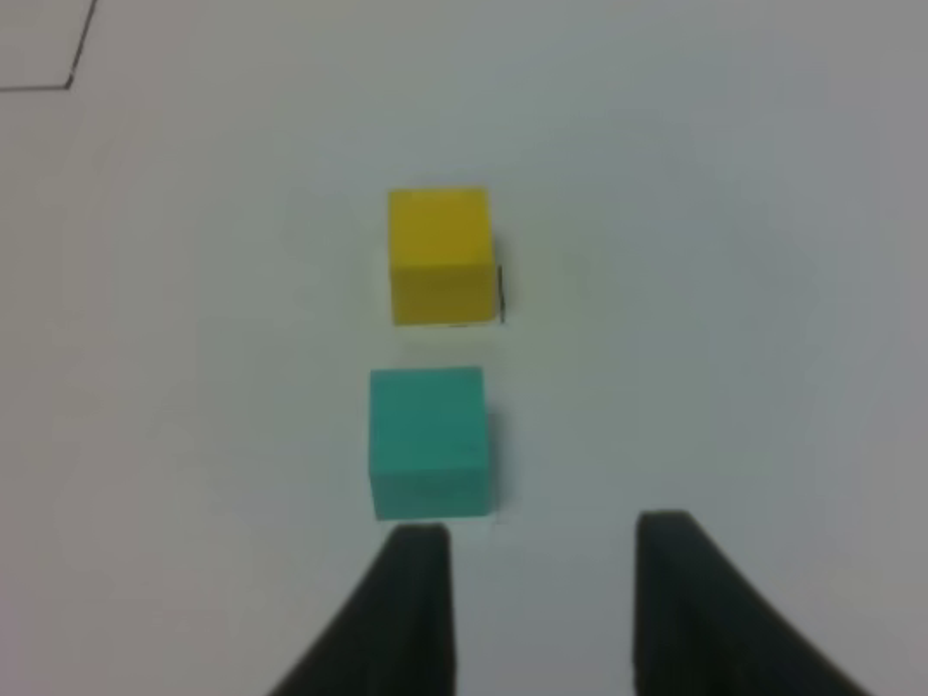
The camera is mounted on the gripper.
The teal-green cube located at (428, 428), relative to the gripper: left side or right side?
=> left
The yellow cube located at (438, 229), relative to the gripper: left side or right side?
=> left
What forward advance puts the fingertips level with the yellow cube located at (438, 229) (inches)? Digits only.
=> 11.5
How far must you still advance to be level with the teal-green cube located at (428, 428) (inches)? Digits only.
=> 8.5
